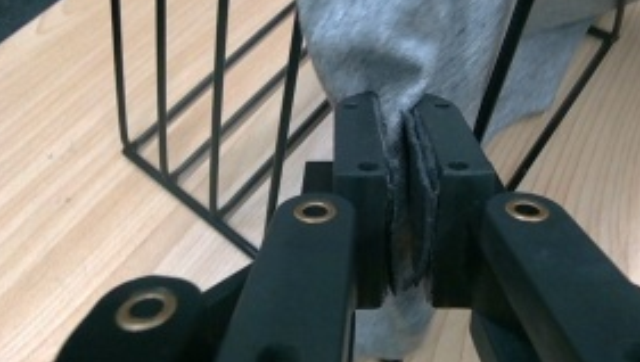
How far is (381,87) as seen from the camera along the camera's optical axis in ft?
0.407

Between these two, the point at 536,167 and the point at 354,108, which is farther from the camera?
the point at 536,167

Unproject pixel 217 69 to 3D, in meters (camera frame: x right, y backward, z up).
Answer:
(-0.036, -0.176, 0.040)

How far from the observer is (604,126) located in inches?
8.27

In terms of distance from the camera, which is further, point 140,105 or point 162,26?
point 140,105

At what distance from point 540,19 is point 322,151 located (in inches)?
4.37

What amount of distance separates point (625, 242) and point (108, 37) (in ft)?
0.926

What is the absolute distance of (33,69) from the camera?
0.282 metres

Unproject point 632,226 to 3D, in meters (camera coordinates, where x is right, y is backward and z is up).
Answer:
(0.123, -0.187, -0.018)

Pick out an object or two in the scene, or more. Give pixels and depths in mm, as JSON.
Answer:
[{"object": "grey cloth", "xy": [411, 42], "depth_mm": 113}]

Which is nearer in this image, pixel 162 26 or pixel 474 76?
pixel 474 76

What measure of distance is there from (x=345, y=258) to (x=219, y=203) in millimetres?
162

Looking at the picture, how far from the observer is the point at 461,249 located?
0.283 ft

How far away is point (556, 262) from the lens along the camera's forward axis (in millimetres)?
63

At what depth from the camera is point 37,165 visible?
0.246m

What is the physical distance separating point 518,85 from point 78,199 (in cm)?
20.5

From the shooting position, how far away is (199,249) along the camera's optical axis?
211 mm

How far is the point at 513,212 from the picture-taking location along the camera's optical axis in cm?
7.3
